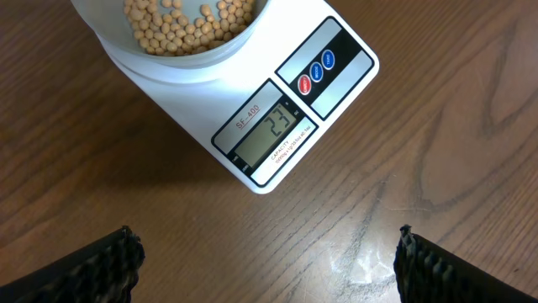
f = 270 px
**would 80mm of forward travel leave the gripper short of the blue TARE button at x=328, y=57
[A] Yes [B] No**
[A]

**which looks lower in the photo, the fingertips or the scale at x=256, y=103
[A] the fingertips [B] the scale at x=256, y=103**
[A]

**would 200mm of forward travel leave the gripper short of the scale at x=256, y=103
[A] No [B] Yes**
[A]

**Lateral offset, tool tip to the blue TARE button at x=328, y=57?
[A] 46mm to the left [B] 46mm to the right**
[B]

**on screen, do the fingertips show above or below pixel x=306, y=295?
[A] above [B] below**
[A]

